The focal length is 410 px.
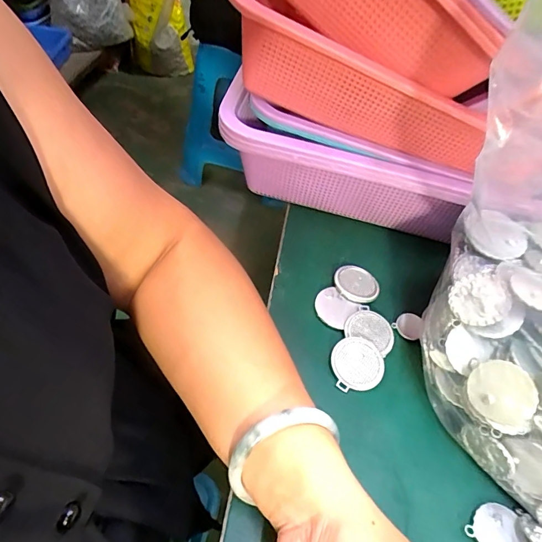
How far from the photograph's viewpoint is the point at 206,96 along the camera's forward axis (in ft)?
3.910

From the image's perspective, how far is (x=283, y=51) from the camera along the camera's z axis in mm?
289

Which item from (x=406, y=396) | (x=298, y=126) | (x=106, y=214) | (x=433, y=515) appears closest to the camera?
(x=106, y=214)

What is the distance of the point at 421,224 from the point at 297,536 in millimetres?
287

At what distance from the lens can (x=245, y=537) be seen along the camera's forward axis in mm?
242

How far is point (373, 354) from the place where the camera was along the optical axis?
0.319 m

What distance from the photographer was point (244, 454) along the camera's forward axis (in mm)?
221

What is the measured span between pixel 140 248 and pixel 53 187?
75 mm

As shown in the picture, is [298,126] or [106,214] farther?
[298,126]

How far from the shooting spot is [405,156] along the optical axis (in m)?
0.335

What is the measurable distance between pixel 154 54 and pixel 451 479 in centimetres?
182.8

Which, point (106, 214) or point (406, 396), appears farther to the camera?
point (406, 396)

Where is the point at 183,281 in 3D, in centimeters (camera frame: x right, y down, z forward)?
(-5.8, 0.7, 27.3)

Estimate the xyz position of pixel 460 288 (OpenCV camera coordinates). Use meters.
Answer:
(0.130, 0.012, 0.281)

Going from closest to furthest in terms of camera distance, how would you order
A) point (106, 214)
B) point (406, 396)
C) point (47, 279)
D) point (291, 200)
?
point (47, 279), point (106, 214), point (406, 396), point (291, 200)

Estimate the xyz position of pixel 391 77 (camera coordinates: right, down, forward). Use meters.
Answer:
(0.078, -0.126, 0.266)

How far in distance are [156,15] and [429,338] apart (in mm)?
1695

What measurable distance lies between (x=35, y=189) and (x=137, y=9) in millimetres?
1715

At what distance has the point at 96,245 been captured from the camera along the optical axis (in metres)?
0.246

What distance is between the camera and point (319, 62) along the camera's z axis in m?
0.284

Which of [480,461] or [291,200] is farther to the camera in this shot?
[291,200]

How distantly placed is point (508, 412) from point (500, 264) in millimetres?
99

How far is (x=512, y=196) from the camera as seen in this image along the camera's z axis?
1.052 ft
